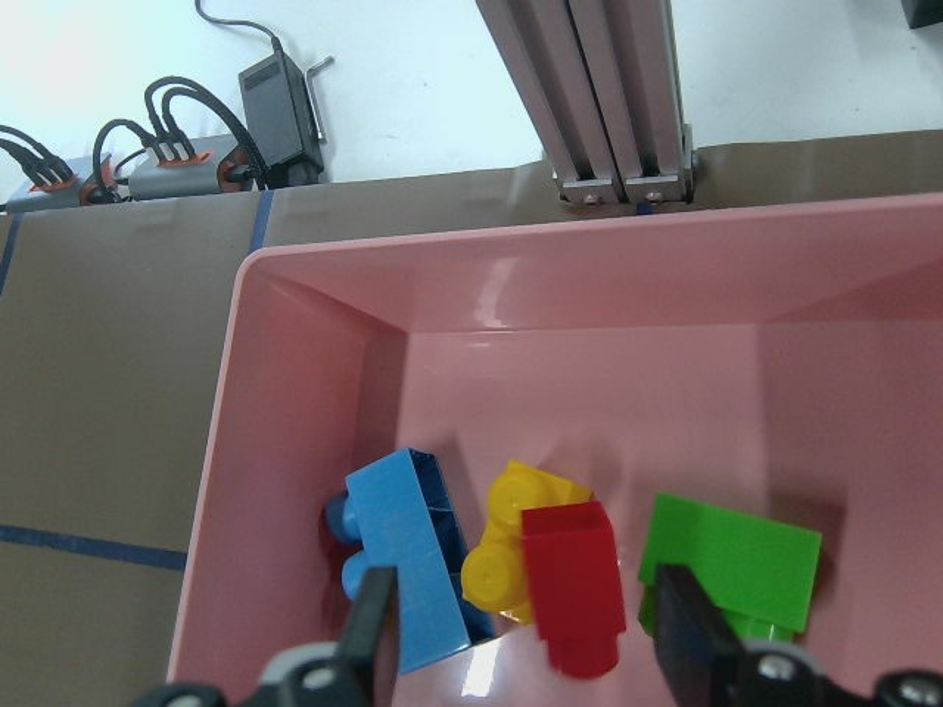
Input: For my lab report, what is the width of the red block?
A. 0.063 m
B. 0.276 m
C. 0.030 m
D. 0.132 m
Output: C.
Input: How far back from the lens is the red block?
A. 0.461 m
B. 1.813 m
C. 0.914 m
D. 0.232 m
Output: D.
